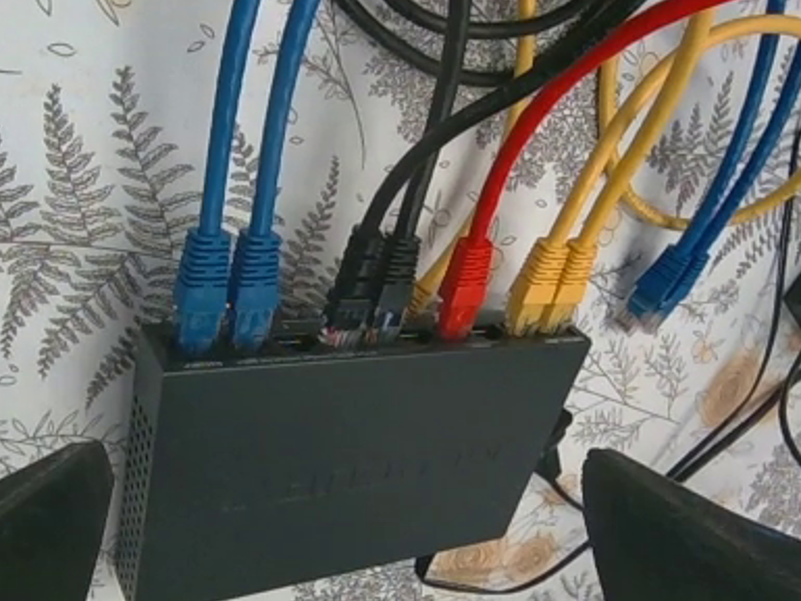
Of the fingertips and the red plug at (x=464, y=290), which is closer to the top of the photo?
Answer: The red plug at (x=464, y=290) is nearer the top of the photo than the fingertips.
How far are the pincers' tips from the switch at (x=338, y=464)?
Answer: 12.2 centimeters in a straight line.
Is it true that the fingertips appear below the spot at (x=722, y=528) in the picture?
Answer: No.
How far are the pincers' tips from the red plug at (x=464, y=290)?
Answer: 12.8 centimeters in a straight line.
